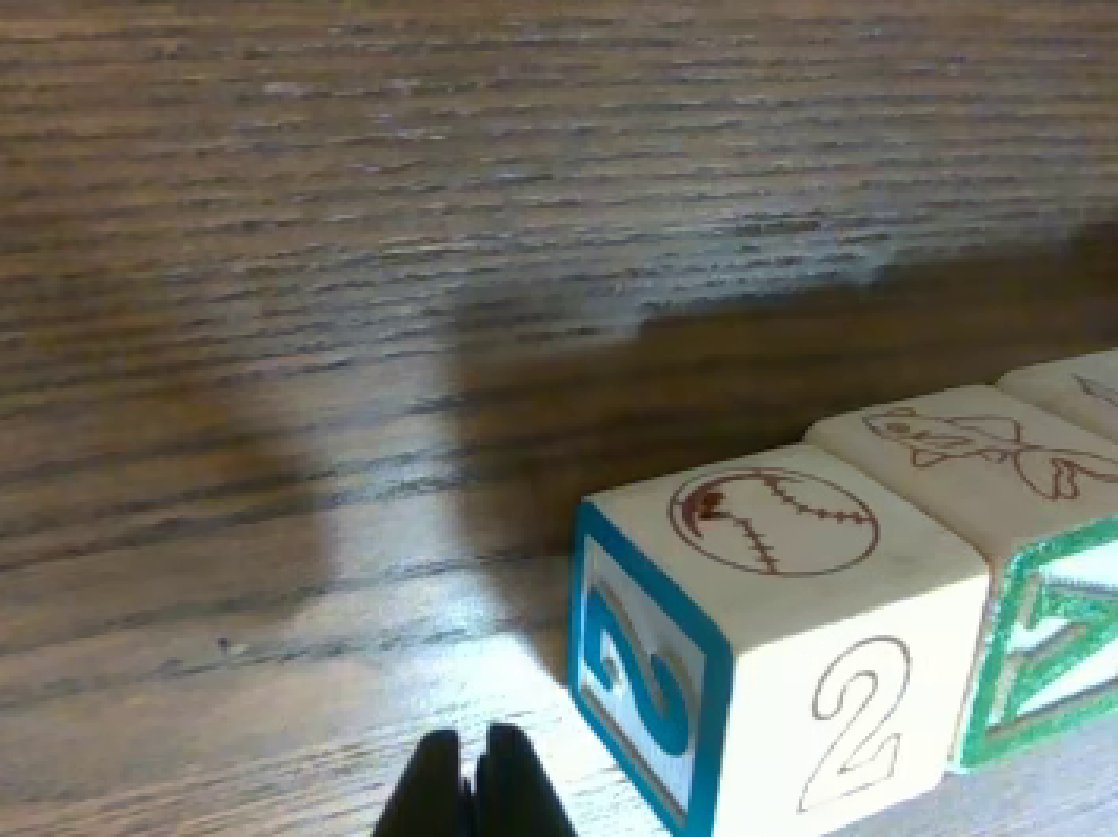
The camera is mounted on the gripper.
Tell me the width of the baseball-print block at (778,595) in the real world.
4.5 centimetres
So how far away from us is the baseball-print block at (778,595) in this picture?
9.1 centimetres
